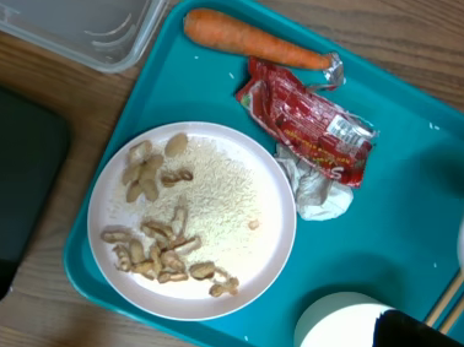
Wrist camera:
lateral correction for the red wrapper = right
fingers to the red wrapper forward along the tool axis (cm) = 26.4
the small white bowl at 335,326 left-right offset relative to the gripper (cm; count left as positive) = -14.9
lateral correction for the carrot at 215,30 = right
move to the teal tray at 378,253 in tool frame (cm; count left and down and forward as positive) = (-19.1, 16.1, 25.2)
